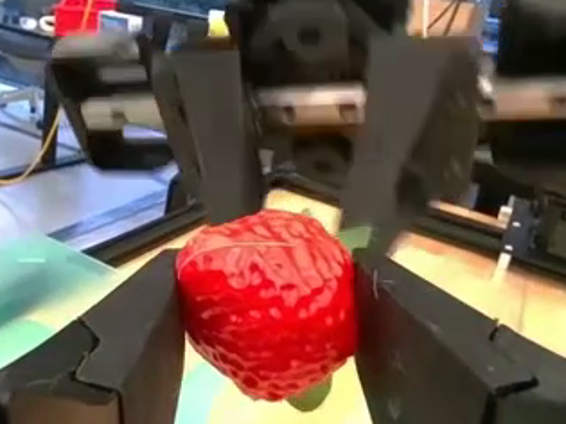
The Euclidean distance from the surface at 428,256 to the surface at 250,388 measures 0.646 m.
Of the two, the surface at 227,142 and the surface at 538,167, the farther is the surface at 538,167.
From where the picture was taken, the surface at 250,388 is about 0.097 m away.
